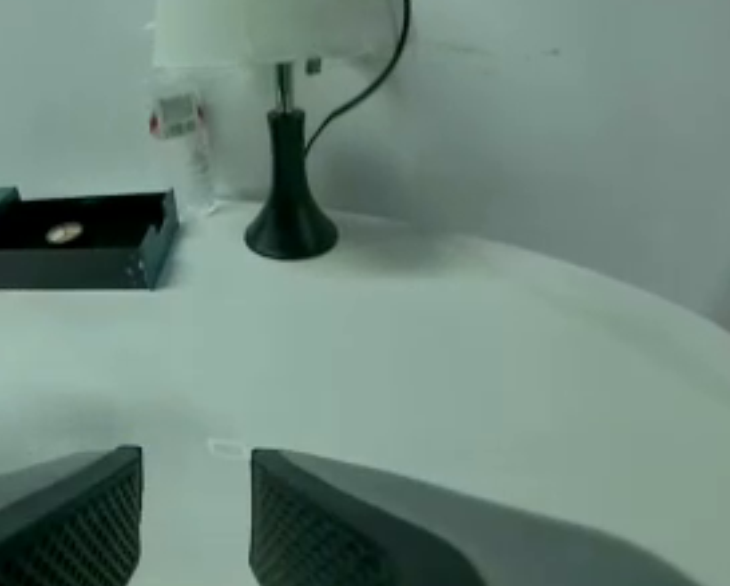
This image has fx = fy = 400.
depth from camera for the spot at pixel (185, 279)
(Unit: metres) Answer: 0.358
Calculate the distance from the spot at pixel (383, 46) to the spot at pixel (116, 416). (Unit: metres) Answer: 0.309
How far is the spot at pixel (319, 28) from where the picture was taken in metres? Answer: 0.224
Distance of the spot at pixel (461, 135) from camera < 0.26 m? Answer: no
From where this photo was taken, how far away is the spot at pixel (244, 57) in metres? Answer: 0.222
